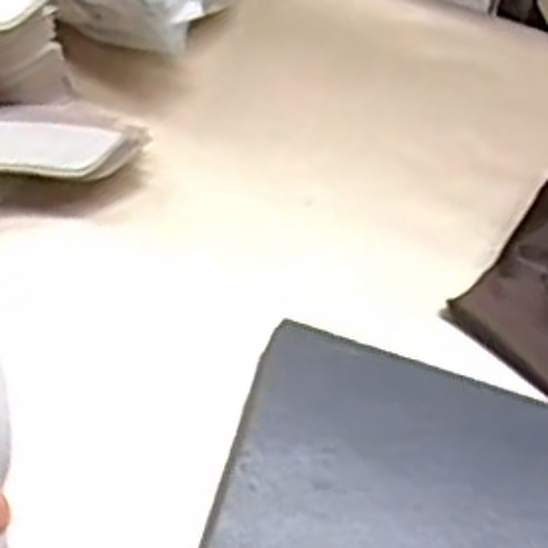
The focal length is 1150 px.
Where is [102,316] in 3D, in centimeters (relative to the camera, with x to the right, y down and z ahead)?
(-7.4, 1.8, 49.5)

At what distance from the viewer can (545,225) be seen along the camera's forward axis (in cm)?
53.8

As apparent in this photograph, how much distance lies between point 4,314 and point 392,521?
18.1 centimetres

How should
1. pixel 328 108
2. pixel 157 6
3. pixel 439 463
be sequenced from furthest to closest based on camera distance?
pixel 328 108, pixel 157 6, pixel 439 463

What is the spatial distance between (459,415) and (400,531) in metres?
0.055

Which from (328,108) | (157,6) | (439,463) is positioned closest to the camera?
(439,463)

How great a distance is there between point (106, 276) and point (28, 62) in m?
0.105

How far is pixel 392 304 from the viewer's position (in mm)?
515

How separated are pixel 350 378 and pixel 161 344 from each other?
3.30 inches

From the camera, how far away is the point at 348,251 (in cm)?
52.8

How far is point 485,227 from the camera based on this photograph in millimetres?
534

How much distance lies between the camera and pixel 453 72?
58.9cm

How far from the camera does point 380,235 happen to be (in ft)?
1.755

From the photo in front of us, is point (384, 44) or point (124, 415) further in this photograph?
point (384, 44)

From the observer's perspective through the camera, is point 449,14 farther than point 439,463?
Yes

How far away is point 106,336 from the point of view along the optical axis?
1.606ft

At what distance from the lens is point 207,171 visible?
0.539 meters

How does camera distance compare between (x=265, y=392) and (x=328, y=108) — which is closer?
(x=265, y=392)

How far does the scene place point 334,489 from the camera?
0.442 m

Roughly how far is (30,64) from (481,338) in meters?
0.236

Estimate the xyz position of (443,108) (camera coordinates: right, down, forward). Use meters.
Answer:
(0.085, -0.083, 0.578)

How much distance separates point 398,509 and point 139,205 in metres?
0.183

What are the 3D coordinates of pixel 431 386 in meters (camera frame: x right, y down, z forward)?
(0.063, 0.045, 0.469)
